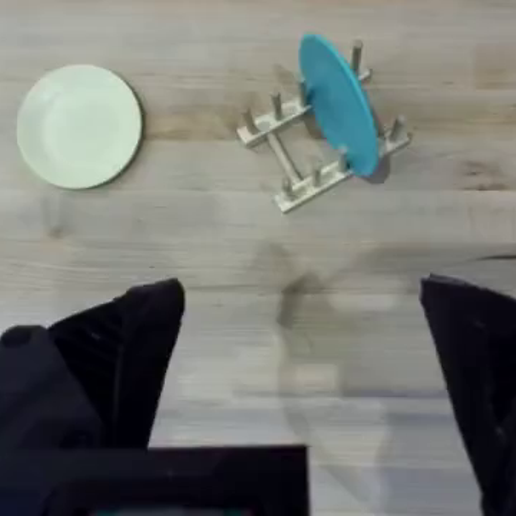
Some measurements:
Q: What would you say the width of the pale yellow plate is?
A. 56 mm
B. 13 mm
C. 114 mm
D. 27 mm
A: C
Q: how far away is the pale yellow plate from the camera in this shot
A. 478 mm
B. 1024 mm
A: A
